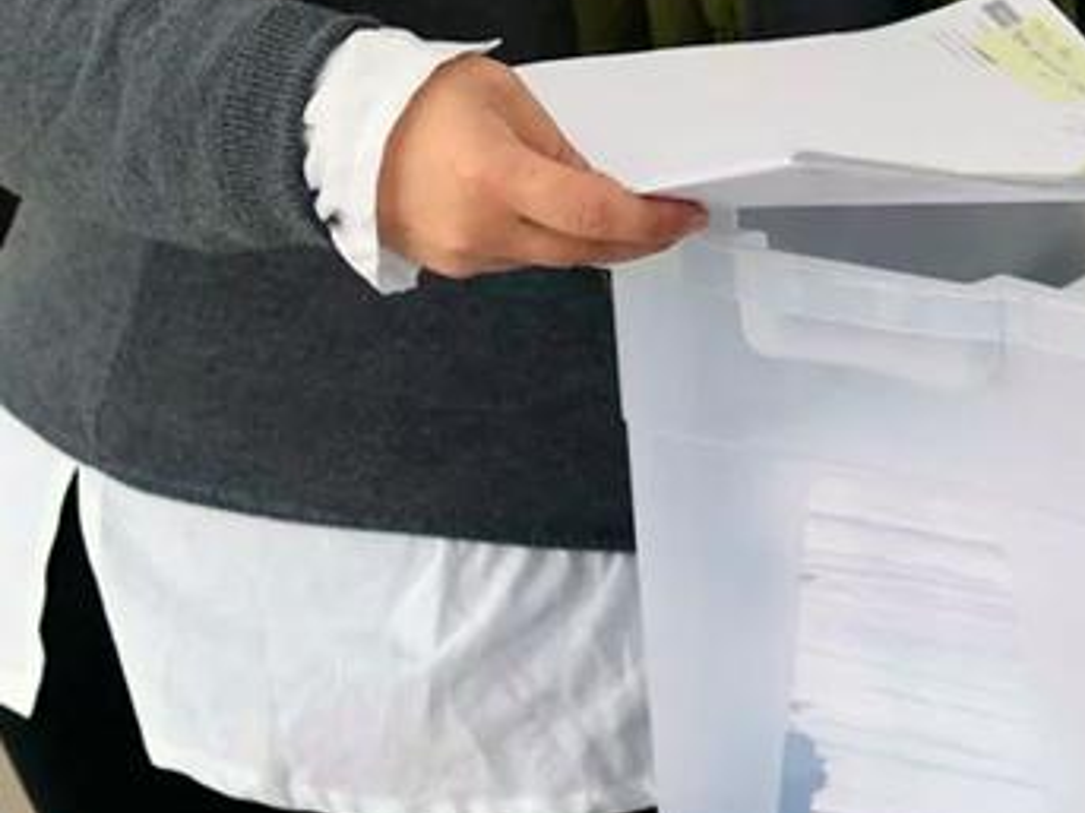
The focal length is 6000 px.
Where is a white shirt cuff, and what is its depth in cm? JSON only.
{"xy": [362, 140], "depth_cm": 188.7}
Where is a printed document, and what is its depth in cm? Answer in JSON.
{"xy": [906, 118], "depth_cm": 197.0}
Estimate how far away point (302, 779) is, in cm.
222.1
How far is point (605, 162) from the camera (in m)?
1.918
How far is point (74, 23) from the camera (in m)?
1.967
